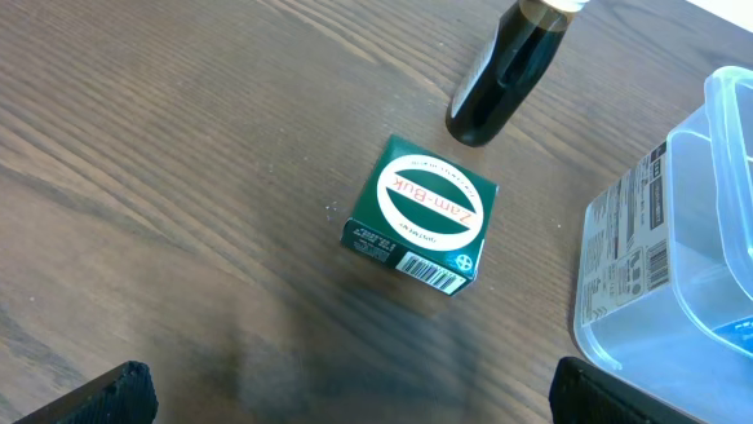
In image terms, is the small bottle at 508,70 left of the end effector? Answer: no
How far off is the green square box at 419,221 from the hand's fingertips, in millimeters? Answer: Approximately 118mm.
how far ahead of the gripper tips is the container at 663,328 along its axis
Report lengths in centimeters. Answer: 6cm more.
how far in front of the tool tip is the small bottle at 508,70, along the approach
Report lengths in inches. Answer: That'd be 7in.
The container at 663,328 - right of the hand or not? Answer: yes
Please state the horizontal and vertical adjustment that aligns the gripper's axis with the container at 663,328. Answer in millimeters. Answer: It's 128mm right and 34mm down.
